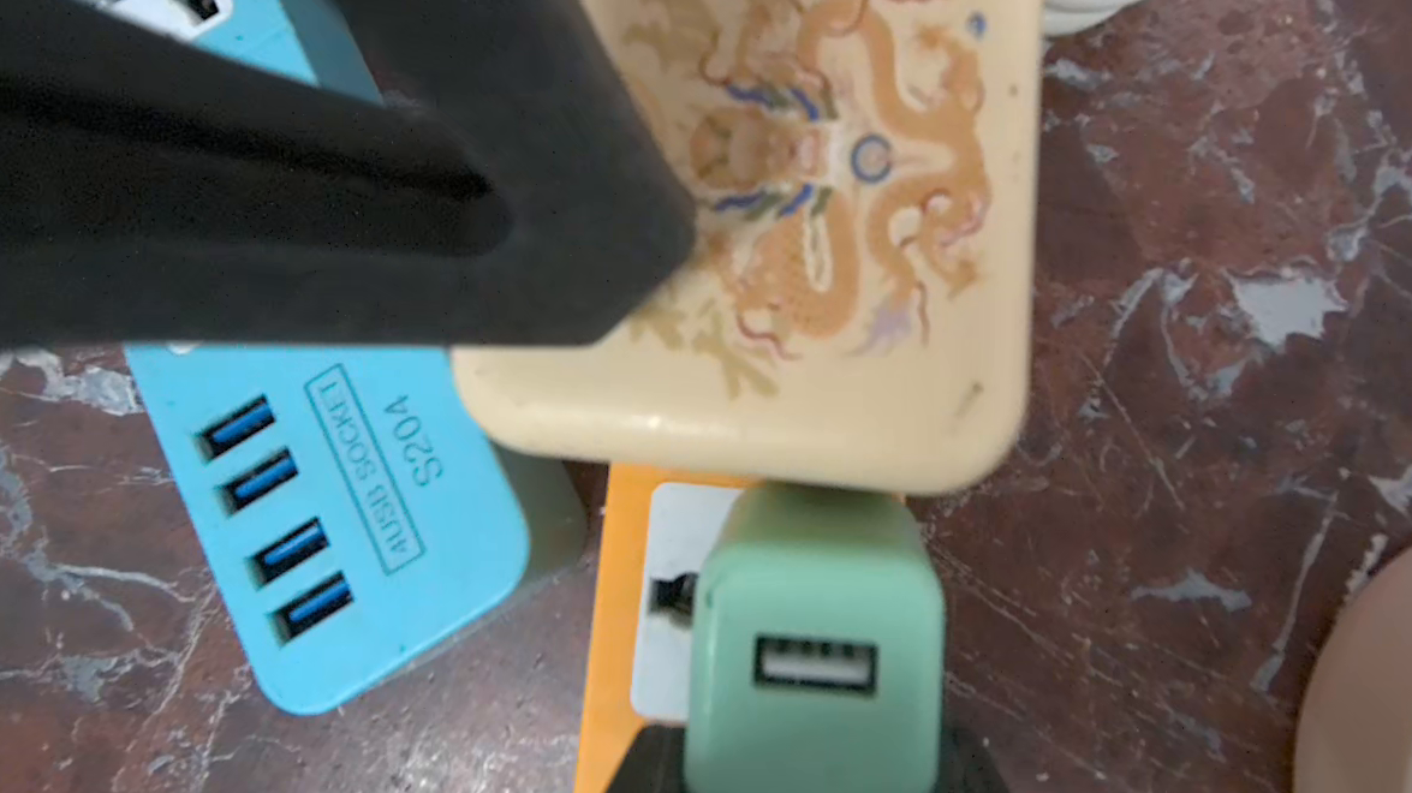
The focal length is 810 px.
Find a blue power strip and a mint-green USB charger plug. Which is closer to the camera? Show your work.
Blue power strip: pixel (371, 523), depth ≈ 13.4 cm
Mint-green USB charger plug: pixel (820, 598), depth ≈ 8.1 cm
Comparison: 8.1 < 13.4
Closer: mint-green USB charger plug
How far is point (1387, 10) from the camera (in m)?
0.17
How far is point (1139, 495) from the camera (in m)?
0.16
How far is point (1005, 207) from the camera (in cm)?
7.5
